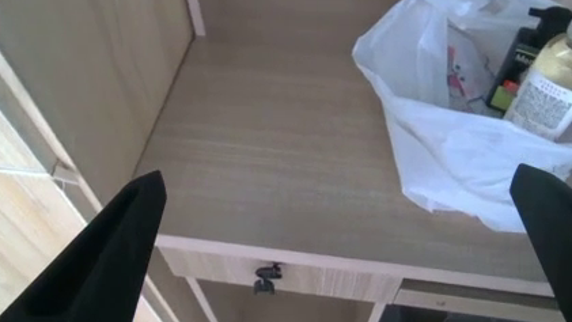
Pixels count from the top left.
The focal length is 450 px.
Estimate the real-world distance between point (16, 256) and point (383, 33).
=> 19.9 inches
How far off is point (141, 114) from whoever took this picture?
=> 20.5 inches
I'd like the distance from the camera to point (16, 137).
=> 13.5 inches
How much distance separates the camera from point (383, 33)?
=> 22.3 inches
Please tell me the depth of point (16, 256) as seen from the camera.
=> 20.7 inches
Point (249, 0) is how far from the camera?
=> 28.4 inches
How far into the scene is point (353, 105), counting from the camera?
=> 22.7 inches
